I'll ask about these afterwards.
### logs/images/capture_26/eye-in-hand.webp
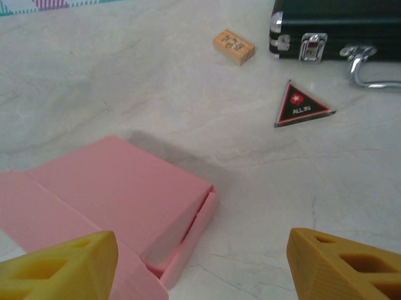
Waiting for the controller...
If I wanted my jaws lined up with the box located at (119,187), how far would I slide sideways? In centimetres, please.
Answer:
Left by 7.2cm.
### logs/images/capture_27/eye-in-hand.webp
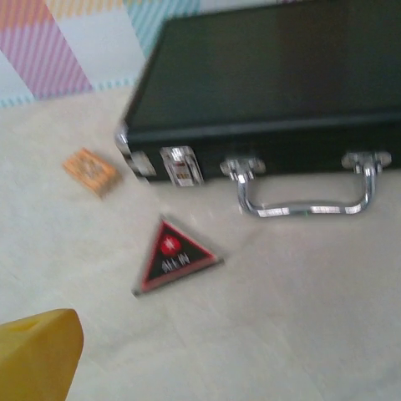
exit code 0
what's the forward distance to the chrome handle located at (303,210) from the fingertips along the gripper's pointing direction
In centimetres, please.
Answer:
Around 15.7cm.
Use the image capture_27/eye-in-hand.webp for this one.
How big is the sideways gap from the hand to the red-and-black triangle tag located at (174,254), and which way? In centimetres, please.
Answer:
Left by 5.1cm.
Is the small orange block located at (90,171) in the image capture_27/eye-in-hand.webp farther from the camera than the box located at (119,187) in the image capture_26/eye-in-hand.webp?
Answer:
Yes.
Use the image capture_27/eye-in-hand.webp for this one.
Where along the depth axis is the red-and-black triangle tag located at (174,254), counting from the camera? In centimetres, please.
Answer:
Around 24.9cm.
